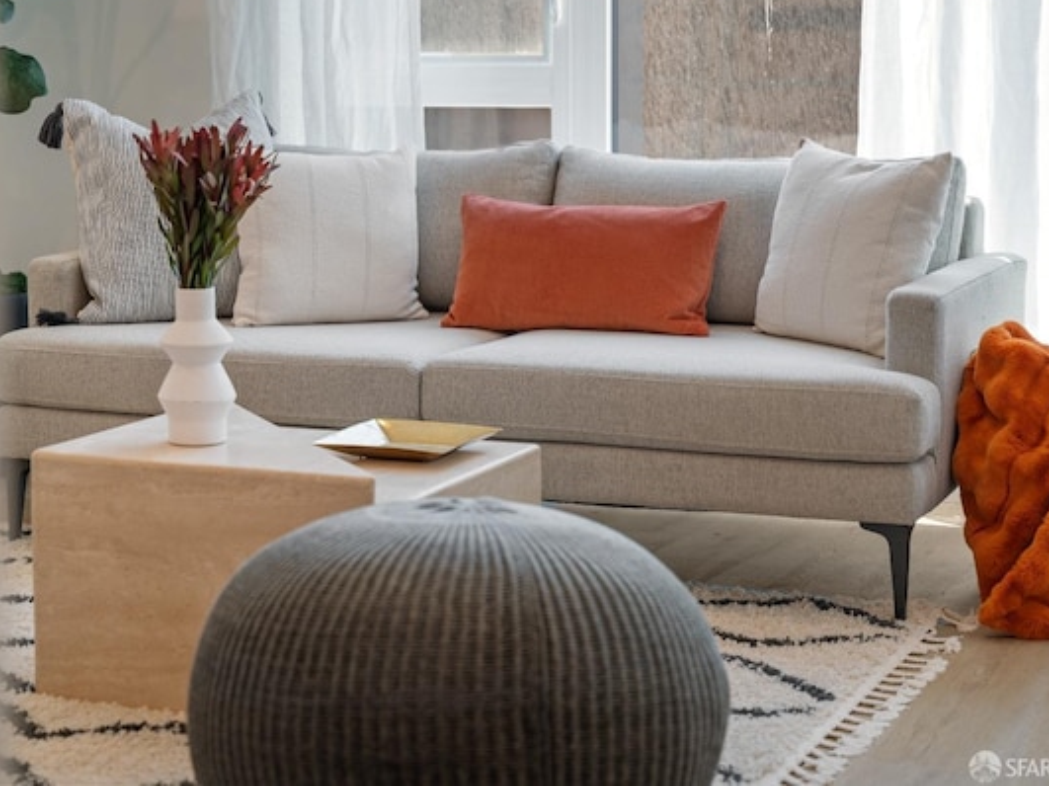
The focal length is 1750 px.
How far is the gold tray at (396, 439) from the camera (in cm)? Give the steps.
Opposite edges: (316, 444), (499, 429)
Actual span: about 29.0 cm
Span in the image = sqrt((499 - 316)^2 + (444 - 429)^2) = 184 px
Distance = focal length * actual span / span in the image = 1750 * 29.0 / 184 = 275.8 cm
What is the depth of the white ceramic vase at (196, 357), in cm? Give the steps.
Opposite edges: (193, 289), (198, 447)
Actual span: about 25.0 cm
Span in the image = sqrt((198 - 193)^2 + (447 - 289)^2) = 158 px
Distance = focal length * actual span / span in the image = 1750 * 25.0 / 158 = 276.9 cm
